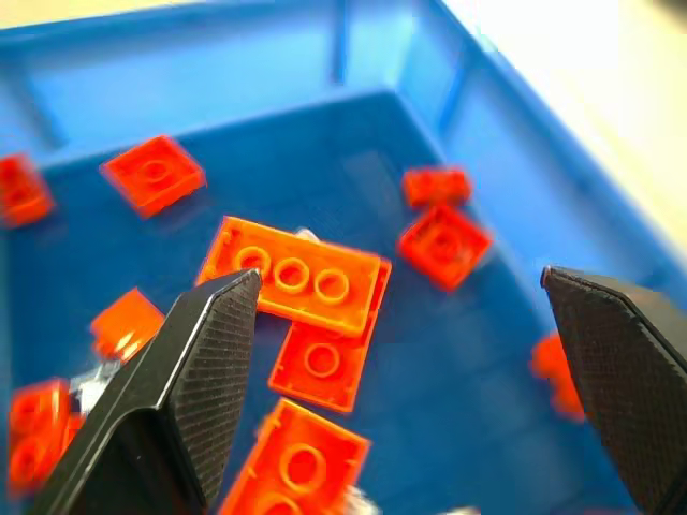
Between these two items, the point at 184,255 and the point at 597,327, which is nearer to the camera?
the point at 597,327

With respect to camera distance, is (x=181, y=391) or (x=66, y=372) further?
(x=66, y=372)

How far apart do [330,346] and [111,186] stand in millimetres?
124

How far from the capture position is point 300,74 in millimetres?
212

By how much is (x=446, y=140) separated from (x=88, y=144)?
0.166m

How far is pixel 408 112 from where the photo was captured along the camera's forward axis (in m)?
0.224

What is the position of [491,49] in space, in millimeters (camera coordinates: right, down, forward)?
(62, -84, 170)

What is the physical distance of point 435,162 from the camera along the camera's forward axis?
211mm

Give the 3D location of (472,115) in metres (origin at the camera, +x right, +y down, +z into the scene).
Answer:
(0.058, -0.062, 0.183)

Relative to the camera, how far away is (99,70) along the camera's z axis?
0.564ft

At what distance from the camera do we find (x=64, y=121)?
0.181 metres

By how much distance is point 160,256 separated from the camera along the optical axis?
0.577 feet

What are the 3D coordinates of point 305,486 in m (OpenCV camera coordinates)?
(-0.010, 0.069, 0.125)

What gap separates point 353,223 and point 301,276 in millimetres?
48

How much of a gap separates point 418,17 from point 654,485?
8.09 inches

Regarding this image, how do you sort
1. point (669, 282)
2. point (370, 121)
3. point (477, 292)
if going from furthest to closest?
1. point (370, 121)
2. point (477, 292)
3. point (669, 282)

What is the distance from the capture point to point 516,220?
0.570 feet

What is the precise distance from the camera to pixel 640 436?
0.066 metres

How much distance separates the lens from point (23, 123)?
175mm

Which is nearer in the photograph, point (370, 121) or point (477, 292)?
point (477, 292)

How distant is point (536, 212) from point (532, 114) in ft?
0.122

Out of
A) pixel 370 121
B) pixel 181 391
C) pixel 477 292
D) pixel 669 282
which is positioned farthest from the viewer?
pixel 370 121
